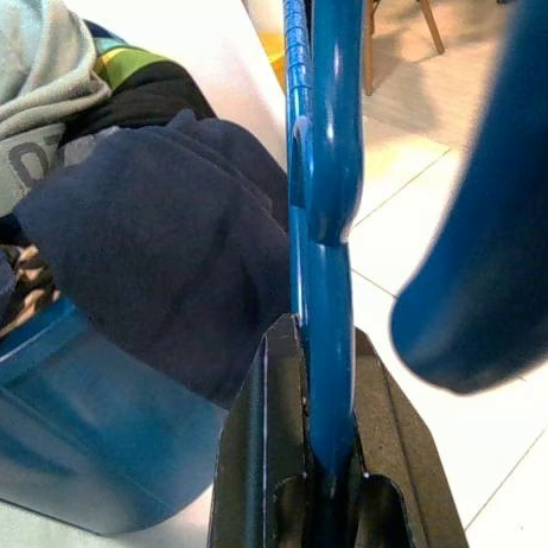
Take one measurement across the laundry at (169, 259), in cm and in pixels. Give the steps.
Actual size ~ 12.3 cm
Edge pixels: (98, 328), (272, 160)
Apparent size = sqrt((272 - 98)**2 + (328 - 160)**2) = 242 px
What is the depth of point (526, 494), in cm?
64.6
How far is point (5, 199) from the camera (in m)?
0.209
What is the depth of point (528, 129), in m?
0.065
